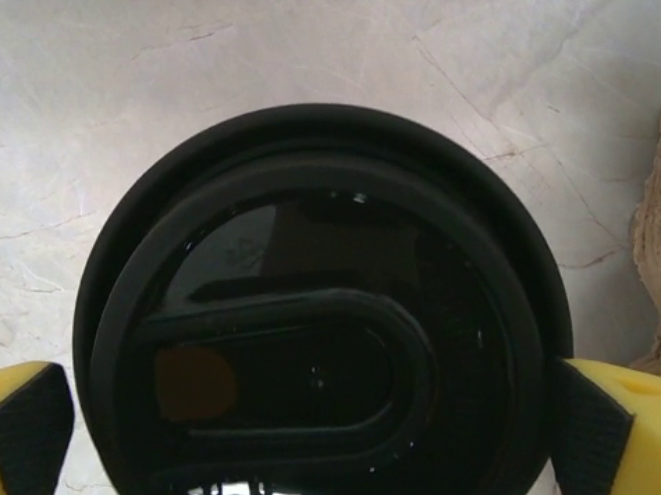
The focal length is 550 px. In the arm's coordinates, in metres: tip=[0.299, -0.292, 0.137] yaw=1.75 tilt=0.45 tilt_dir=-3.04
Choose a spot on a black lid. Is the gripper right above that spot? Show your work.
Black lid: at (323, 314)
Spot straight below the gripper: (305, 390)
Gap right in the image: about 0.003 m
Gap up in the image: about 0.015 m
Image right, in the arm's axes = (cos(yaw), sin(yaw)) = (cos(1.75), sin(1.75)) = (-0.178, 0.984)
Image up, in the arm's axes = (-sin(yaw), cos(yaw)) = (-0.984, -0.178)
Move = gap right * image right + gap up * image up = 0.003 * (-0.178, 0.984) + 0.015 * (-0.984, -0.178) = (-0.015, 0.000) m
New position = tip + move = (0.299, -0.292) + (-0.015, 0.000) = (0.284, -0.292) m
Length of the move = sqrt((-0.015)^2 + 0.000^2) = 0.015 m
Lined up (within 0.02 m)? 0.015 < 0.02, so yes
